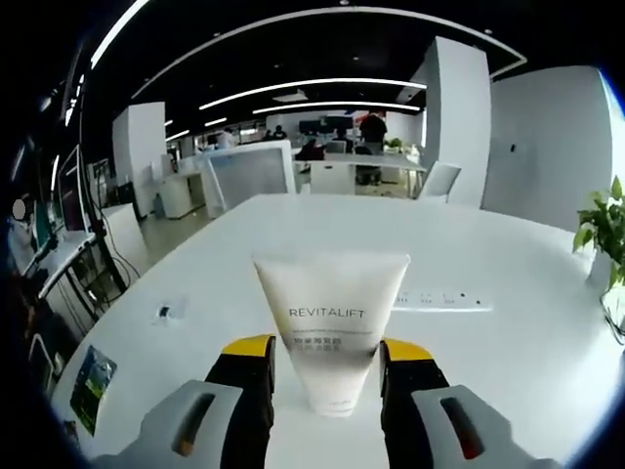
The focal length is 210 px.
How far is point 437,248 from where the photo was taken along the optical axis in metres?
0.444

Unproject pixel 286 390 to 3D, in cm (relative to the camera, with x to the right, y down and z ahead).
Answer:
(-4.2, 15.9, 18.3)

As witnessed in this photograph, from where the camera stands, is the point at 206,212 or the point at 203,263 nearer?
the point at 203,263

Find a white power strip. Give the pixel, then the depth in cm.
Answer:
(444,298), 29.9 cm

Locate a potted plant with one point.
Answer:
(608, 240)

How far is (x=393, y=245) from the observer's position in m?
0.461

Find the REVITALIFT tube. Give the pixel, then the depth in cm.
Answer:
(331, 325), 8.3 cm

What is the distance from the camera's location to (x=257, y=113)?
15.575ft

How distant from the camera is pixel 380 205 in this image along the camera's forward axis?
2.348 feet

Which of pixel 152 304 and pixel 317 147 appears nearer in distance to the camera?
pixel 152 304

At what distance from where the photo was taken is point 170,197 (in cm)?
266.4

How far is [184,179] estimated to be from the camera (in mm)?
2742

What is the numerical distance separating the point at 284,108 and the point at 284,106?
6.0 cm

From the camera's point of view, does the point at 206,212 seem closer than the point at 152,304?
No

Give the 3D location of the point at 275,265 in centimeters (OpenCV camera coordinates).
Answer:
(-1.8, 0.7, 7.4)

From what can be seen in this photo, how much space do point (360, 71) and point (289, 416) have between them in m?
4.979

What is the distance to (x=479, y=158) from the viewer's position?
71.88 inches

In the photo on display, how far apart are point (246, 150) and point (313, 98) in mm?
5322

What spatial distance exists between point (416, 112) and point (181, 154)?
655.7 cm

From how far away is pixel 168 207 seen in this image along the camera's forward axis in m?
2.745
